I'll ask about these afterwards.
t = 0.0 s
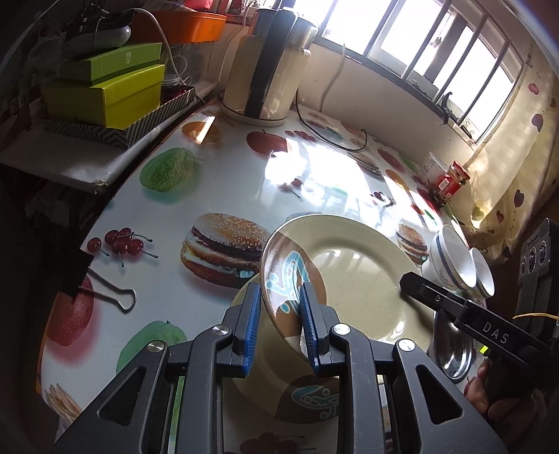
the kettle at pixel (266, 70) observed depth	24.5 cm
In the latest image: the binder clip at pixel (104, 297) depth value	14.3 cm
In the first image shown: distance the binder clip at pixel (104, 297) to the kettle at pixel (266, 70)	34.4 cm
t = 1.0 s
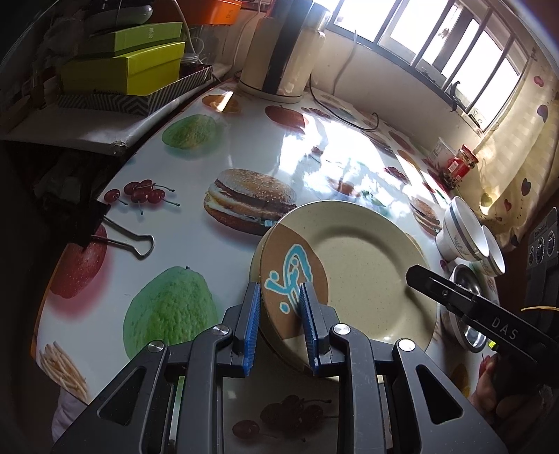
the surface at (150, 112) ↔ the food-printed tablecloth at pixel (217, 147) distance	14.7 cm
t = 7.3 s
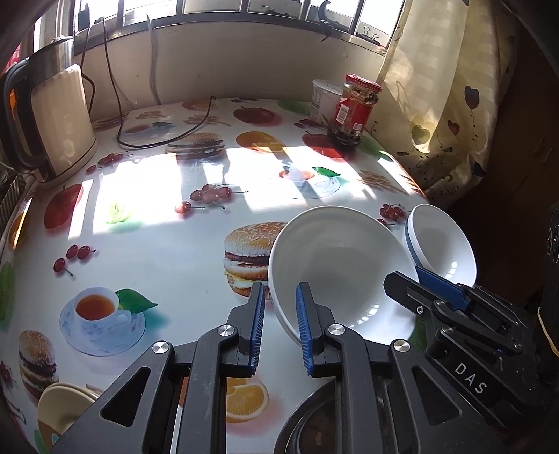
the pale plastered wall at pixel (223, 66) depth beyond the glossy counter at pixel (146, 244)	17.9 cm
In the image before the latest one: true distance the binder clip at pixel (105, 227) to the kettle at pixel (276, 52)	35.0 cm
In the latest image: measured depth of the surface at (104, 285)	15.2 cm
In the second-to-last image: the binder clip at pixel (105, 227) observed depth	15.1 cm
